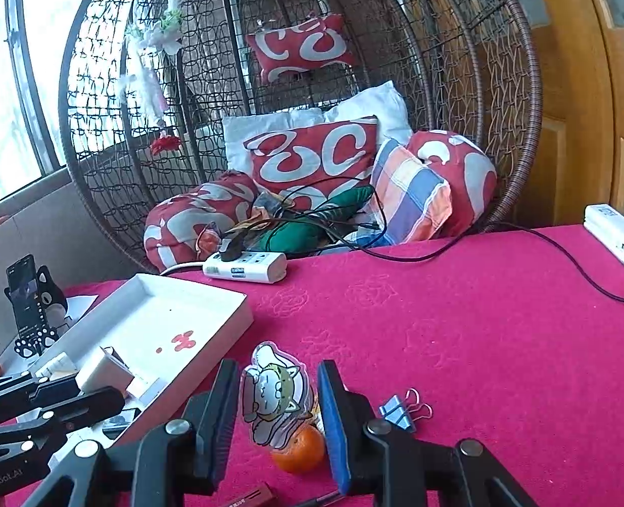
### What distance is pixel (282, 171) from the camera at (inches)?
32.6

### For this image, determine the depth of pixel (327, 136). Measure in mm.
832

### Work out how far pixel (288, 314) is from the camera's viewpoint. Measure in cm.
37.2

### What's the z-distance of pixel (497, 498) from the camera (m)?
0.048

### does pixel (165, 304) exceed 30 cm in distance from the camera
yes

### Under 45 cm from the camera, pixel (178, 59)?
no

